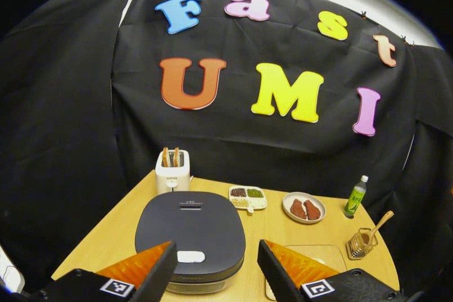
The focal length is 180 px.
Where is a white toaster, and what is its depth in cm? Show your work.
Position in the image: (171, 175)
Edges: (155, 173), (189, 170)
Apparent span = sqrt((189 - 155)^2 + (173 - 170)^2) = 34 px
Real span: about 11.7 cm
Distance from the camera = focal length * real span / apparent span = 180 * 11.7 / 34 = 61.9 cm
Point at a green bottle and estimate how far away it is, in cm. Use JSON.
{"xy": [358, 189], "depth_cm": 56.5}
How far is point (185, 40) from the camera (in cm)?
66.0
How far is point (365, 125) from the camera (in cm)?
68.7
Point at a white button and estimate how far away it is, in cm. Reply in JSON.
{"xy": [189, 257], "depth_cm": 26.1}
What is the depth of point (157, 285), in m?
0.08
